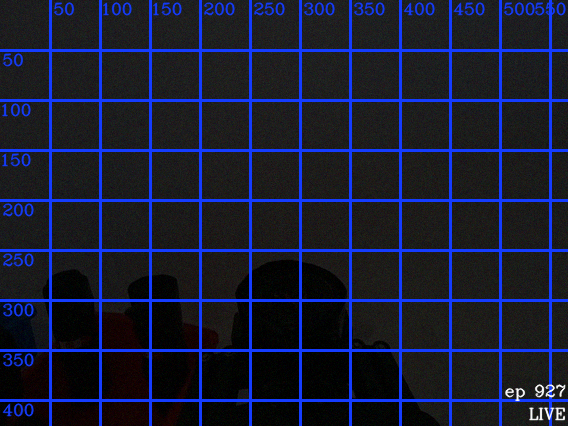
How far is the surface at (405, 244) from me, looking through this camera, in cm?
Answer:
43.1 centimetres
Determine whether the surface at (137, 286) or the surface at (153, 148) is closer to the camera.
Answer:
The surface at (137, 286)
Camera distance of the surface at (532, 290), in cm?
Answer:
41.5 centimetres
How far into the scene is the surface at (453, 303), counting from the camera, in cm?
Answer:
44.4 centimetres
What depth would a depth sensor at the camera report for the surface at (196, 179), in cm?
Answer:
46.1 centimetres
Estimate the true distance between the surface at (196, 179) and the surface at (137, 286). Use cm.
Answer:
16.7 centimetres
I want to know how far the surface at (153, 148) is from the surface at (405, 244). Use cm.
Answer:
34.4 centimetres
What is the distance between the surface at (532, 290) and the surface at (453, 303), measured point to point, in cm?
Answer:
9.0 centimetres
